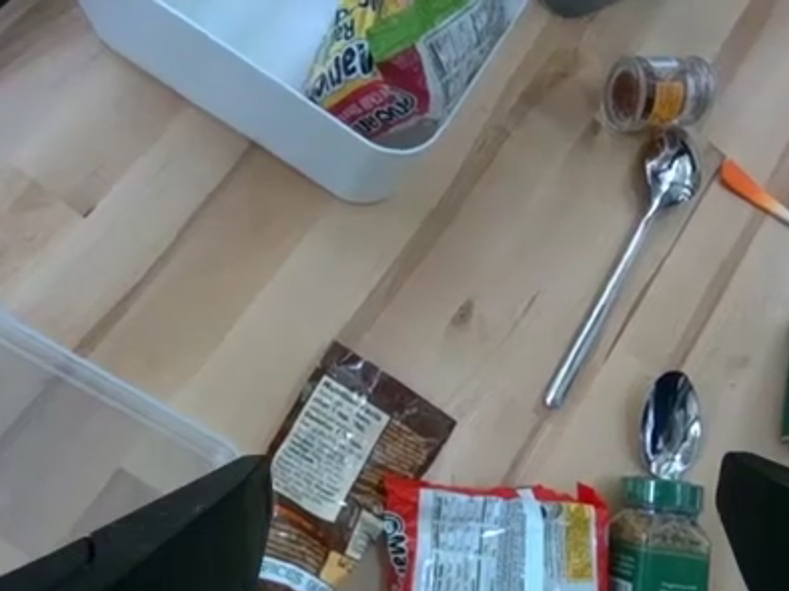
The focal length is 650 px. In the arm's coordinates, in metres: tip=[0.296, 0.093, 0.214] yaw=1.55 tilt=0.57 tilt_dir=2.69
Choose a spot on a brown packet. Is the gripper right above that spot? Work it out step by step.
Brown packet: at (363, 431)
Where the gripper would land: (347, 474)
Gap right in the picture ≈ 0.008 m
Gap up in the picture ≈ 0.021 m
Picture right, in the arm's axes = (cos(yaw), sin(yaw)) = (cos(1.55), sin(1.55)) = (0.021, 1.000)
Picture up, in the arm's axes = (-sin(yaw), cos(yaw)) = (-1.000, 0.021)
Move = gap right × picture right + gap up × picture up = 0.008 × (0.021, 1.000) + 0.021 × (-1.000, 0.021) = (-0.021, 0.008) m
New position = tip + move = (0.296, 0.093) + (-0.021, 0.008) = (0.275, 0.101) m
Distance to move = √((-0.021)² + 0.008²) = 0.022 m
Lined up (within 0.02 m)? 0.022 ≥ 0.02, so no
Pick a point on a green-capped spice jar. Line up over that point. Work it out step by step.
Green-capped spice jar: at (657, 533)
Where the gripper would land: (347, 474)
Gap right in the picture ≈ 0.154 m
Gap up in the picture ≈ -0.030 m
Picture right, in the arm's axes = (cos(yaw), sin(yaw)) = (cos(1.55), sin(1.55)) = (0.021, 1.000)
Picture up, in the arm's axes = (-sin(yaw), cos(yaw)) = (-1.000, 0.021)
Move = gap right × picture right + gap up × picture up = 0.154 × (0.021, 1.000) + (-0.030) × (-1.000, 0.021) = (0.033, 0.153) m
New position = tip + move = (0.296, 0.093) + (0.033, 0.153) = (0.329, 0.246) m
Distance to move = √(0.033² + 0.153²) = 0.157 m
Lined up to begin with (within 0.02 m)? 0.157 ≥ 0.02, so no
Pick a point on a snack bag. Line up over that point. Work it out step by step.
Snack bag: at (403, 51)
Where the gripper would land: (347, 474)
Gap right in the picture ≈ 0.008 m
Gap up in the picture ≈ 0.165 m
Picture right, in the arm's axes = (cos(yaw), sin(yaw)) = (cos(1.55), sin(1.55)) = (0.021, 1.000)
Picture up, in the arm's axes = (-sin(yaw), cos(yaw)) = (-1.000, 0.021)
Move = gap right × picture right + gap up × picture up = 0.008 × (0.021, 1.000) + 0.165 × (-1.000, 0.021) = (-0.165, 0.011) m
New position = tip + move = (0.296, 0.093) + (-0.165, 0.011) = (0.131, 0.104) m
Distance to move = √((-0.165)² + 0.011²) = 0.165 m
Lined up to begin with (within 0.02 m)? 0.165 ≥ 0.02, so no
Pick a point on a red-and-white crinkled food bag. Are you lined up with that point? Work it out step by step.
Red-and-white crinkled food bag: at (497, 549)
Where the gripper would land: (347, 474)
Gap right in the picture ≈ 0.070 m
Gap up in the picture ≈ -0.036 m
Picture right, in the arm's axes = (cos(yaw), sin(yaw)) = (cos(1.55), sin(1.55)) = (0.021, 1.000)
Picture up, in the arm's axes = (-sin(yaw), cos(yaw)) = (-1.000, 0.021)
Move = gap right × picture right + gap up × picture up = 0.070 × (0.021, 1.000) + (-0.036) × (-1.000, 0.021) = (0.037, 0.069) m
New position = tip + move = (0.296, 0.093) + (0.037, 0.069) = (0.333, 0.162) m
Distance to move = √(0.037² + 0.069²) = 0.078 m
Lined up (within 0.02 m)? 0.078 ≥ 0.02, so no
